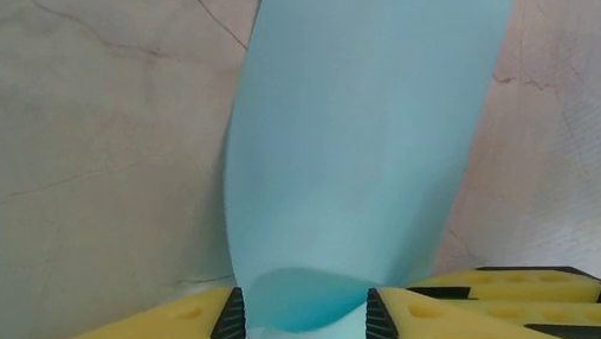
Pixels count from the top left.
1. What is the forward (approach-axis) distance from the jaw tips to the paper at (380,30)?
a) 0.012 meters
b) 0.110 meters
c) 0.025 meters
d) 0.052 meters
d
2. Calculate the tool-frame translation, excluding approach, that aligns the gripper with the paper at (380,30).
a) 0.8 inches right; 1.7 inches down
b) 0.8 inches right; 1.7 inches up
b
